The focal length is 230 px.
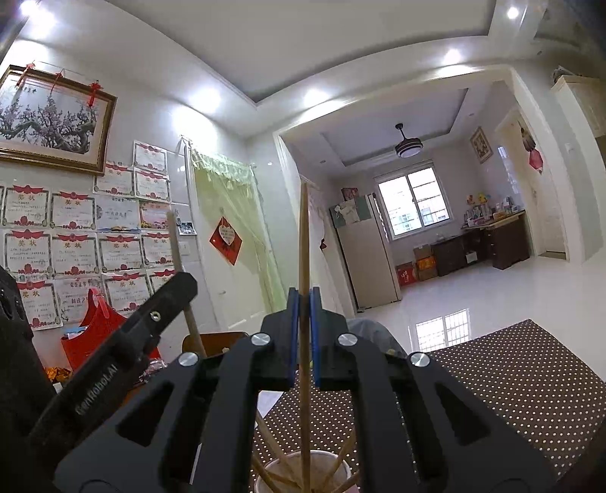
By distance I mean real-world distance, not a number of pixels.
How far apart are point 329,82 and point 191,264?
2045mm

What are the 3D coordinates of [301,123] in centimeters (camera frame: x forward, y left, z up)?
(236.9, 1.3, 122.1)

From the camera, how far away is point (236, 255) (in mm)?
2017

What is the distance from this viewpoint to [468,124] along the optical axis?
3.219 metres

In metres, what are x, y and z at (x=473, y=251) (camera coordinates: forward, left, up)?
(3.558, -3.194, -0.300)

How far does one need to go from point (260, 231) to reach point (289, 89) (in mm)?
1454

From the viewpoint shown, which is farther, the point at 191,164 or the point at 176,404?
the point at 191,164

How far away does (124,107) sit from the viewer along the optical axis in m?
1.049

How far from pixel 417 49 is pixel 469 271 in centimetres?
350.7

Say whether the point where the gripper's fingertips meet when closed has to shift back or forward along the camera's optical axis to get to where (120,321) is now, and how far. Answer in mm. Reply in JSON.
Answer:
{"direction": "forward", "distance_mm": 508}

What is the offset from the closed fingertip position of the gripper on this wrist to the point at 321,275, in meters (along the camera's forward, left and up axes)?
(2.232, -0.186, -0.374)

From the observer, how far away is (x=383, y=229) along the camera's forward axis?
3494mm

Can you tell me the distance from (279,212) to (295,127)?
38.15 inches

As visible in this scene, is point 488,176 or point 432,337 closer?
point 432,337

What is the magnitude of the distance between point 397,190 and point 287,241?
323.1 centimetres

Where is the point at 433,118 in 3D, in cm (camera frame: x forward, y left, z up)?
(318.7, -222.0, 197.6)

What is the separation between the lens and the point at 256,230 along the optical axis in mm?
2283

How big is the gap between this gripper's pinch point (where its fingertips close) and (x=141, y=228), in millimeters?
1309

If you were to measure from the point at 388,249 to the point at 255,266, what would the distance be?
215.0 cm

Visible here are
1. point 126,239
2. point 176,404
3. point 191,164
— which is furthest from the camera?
point 191,164

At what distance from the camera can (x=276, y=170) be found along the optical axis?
2.458 metres

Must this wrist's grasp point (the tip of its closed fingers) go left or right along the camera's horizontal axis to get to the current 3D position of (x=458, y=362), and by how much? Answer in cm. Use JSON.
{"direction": "right", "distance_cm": 30.5}

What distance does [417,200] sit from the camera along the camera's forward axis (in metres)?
4.429

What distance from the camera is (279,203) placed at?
2.430 m

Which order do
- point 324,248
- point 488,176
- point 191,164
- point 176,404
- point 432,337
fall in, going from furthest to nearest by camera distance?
point 488,176
point 324,248
point 432,337
point 191,164
point 176,404

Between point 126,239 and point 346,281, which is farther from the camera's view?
point 346,281

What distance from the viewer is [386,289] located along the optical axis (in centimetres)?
340.3
